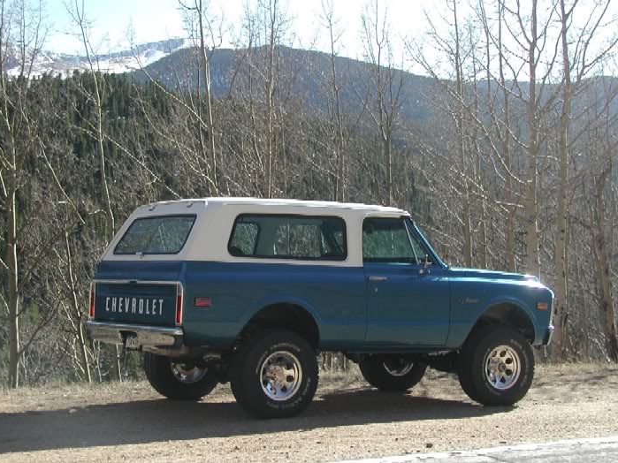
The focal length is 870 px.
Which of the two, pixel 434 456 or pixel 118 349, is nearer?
pixel 434 456

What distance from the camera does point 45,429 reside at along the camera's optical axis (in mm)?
7682

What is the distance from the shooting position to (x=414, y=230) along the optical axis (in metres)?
9.15

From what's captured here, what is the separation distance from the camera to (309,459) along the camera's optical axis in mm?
6371

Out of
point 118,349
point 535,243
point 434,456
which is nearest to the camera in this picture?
point 434,456

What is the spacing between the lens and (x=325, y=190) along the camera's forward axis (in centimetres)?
2597

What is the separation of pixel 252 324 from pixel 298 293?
1.75ft

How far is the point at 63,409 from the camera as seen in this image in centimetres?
871

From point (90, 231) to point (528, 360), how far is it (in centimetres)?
2651

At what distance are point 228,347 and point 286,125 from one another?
586 inches

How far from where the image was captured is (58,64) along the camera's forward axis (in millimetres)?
24080

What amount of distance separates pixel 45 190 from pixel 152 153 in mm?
3960

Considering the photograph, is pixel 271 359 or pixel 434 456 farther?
pixel 271 359

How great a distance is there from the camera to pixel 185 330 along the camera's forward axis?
7581 millimetres

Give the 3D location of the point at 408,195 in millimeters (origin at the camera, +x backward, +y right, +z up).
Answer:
(-33147, 3816, 1368)

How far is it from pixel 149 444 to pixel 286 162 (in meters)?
17.7

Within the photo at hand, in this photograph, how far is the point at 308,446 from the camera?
6.93 metres

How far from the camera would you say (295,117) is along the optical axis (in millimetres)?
23470

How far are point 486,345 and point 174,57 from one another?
46.3ft

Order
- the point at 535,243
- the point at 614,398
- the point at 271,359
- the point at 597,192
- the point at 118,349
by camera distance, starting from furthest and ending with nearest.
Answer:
the point at 118,349
the point at 597,192
the point at 535,243
the point at 614,398
the point at 271,359

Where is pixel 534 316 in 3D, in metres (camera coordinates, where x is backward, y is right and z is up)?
(-9.59, 2.49, -0.94)

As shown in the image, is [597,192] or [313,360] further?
[597,192]

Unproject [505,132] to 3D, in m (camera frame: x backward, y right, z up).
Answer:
(-18.74, 4.24, 2.13)
